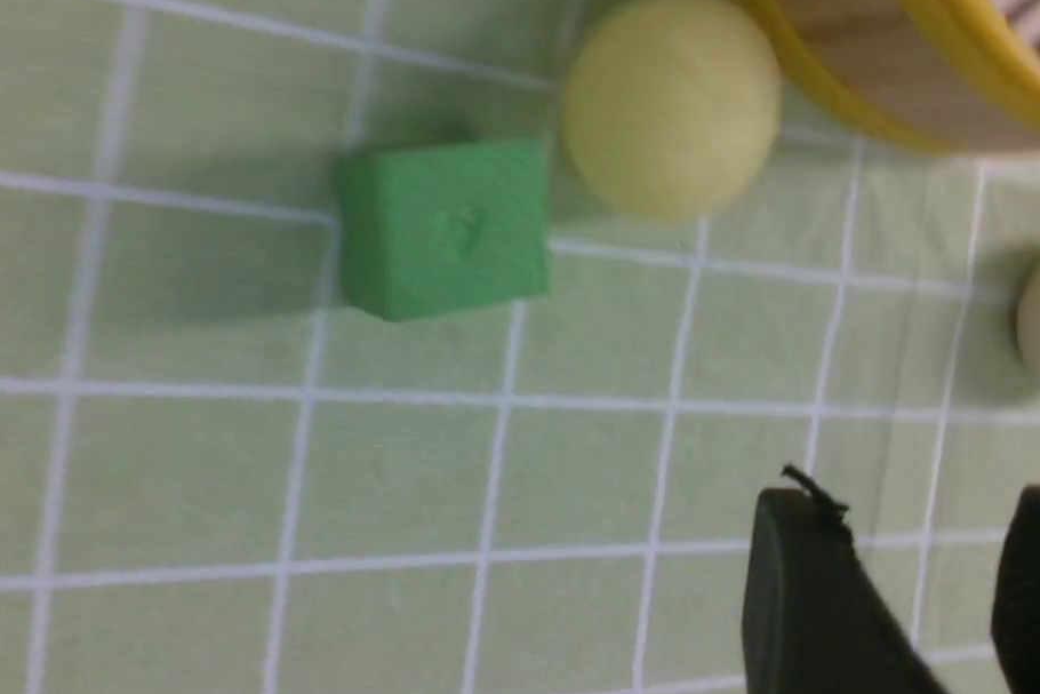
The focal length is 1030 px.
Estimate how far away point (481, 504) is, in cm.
24.7
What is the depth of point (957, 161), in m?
0.300
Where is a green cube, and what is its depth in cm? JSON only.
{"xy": [442, 205], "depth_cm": 20.3}
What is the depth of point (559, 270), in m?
0.251
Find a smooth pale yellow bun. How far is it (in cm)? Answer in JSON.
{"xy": [671, 98], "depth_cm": 22.1}
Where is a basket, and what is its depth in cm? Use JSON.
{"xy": [996, 16], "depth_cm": 21.7}
